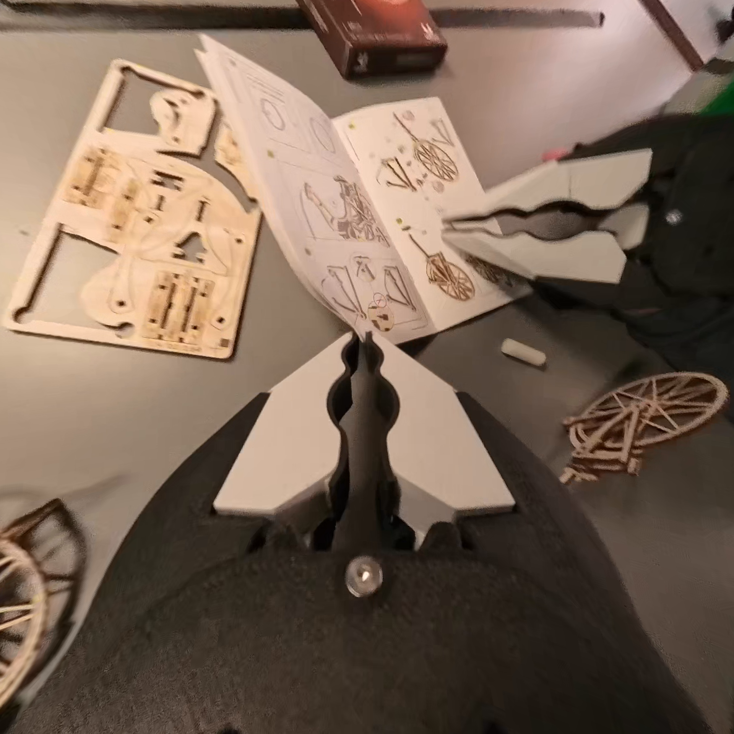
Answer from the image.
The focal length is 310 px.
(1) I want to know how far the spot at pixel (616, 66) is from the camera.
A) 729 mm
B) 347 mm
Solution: B
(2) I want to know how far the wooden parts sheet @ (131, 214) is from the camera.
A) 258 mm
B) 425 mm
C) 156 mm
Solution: C
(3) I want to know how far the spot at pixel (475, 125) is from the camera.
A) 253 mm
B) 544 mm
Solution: A
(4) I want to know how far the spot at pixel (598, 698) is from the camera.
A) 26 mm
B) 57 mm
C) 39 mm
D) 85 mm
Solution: C
